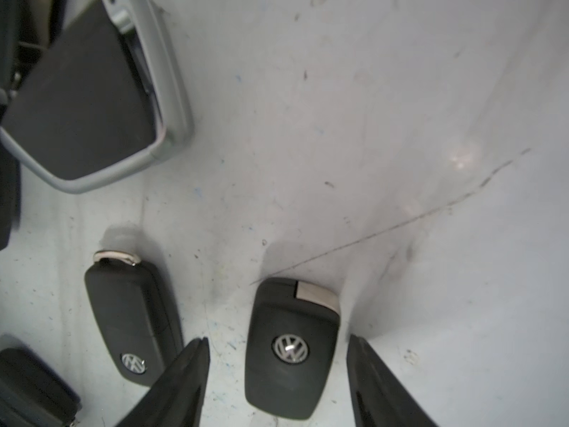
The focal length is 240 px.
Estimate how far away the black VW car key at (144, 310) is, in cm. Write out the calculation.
True size ≈ 3.5 cm
Opposite edges: (99, 328), (173, 299)
Size in the image = √((173 - 99)² + (328 - 299)²) = 79 px
Distance = focal length × true size / size in the image = 240 × 3.5 / 79 = 10.6 cm
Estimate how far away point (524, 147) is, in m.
0.065
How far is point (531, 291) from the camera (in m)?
0.077
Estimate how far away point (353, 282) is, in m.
0.091
